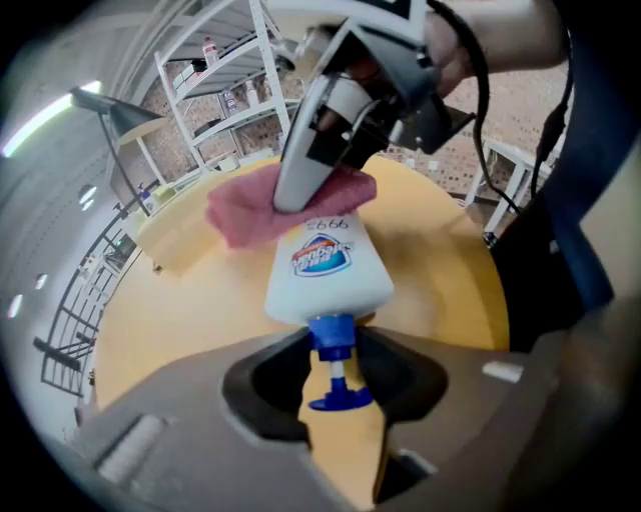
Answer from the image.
nearer item, the spot at (424, 258) vs the white plastic soap dispenser @ (330, 269):
white plastic soap dispenser @ (330, 269)
measured distance the spot at (424, 258) to the spot at (350, 269) (cm):
10.0
distance the spot at (380, 283) to the white plastic soap dispenser @ (330, 269) (cm):
3.5
lens-to-spot at (380, 283) distance (cm):
9.6
the spot at (297, 271) z distance from camera (cm):
10.0
the spot at (379, 333) distance from the spot at (297, 271) (cm):
6.5
the spot at (256, 125) depth value (cm):
117.3
the spot at (350, 269) observed depth (cm):
9.7
